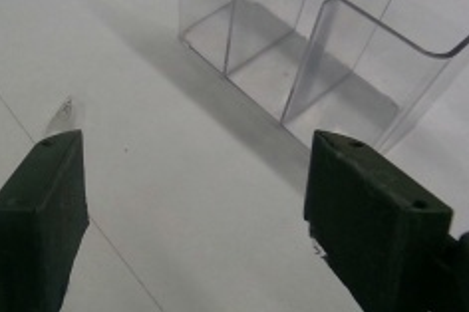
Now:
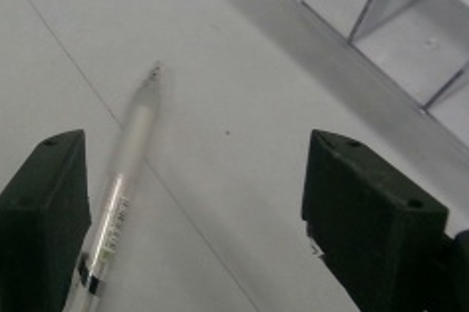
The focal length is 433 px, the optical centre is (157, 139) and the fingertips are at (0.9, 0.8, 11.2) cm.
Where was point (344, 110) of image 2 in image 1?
[220, 128]
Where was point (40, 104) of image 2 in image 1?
out of view
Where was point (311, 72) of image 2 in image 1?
[195, 100]
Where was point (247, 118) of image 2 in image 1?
[143, 138]
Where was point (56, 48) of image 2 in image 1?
out of view
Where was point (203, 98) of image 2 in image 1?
[107, 124]
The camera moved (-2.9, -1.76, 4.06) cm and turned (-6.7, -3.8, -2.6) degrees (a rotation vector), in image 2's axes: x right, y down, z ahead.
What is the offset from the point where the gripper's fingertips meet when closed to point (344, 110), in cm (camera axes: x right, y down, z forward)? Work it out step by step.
Match in image 1: (220, 128)
Lens distortion: small
Without the rotation = (220, 128) rotated by (6.7, 3.8, 2.6) degrees = (252, 80)
Disparity in x = 252 − 344 = -92 px
Pixels from centre = 252 − 157 = 95 px
Depth = (focal length × move right − pixels from centre × move ahead) ÷ disparity = (433 × (-2.9) − 95 × 4.06) ÷ (-92) = (-1255.7 − 385.7) ÷ (-92) = -1641.4 ÷ (-92) = 17.8 cm
Right of the camera = (x − centre x) × depth ÷ focal length = (344 − 157) × 17.8 ÷ 433 = 7.7 cm
Down from the camera = (y − centre y) × depth ÷ focal length = (110 − 139) × 17.8 ÷ 433 = -1.2 cm
Offset = (right, down, depth) − fingertips = (7.7, -1.2, 17.8) − (0.9, 0.8, 11.2) = (6.8, -2.0, 6.6) cm
If I closed now, would that point be between the fingertips? no
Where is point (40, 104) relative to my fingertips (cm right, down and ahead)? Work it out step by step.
Match in image 1: out of view, so can't triangulate
Depth by eye ≈ 18.8 cm
Right of the camera = (x − centre x) × depth ÷ focal length = (40 − 157) × 18.8 ÷ 433 = -5.1 cm
Down from the camera = (y − centre y) × depth ÷ focal length = (104 − 139) × 18.8 ÷ 433 = -1.5 cm
Offset = (right, down, depth) − fingertips = (-5.1, -1.5, 18.8) − (0.9, 0.8, 11.2) = (-6.0, -2.3, 7.6) cm
If I closed now, would that point be between the fingertips? no
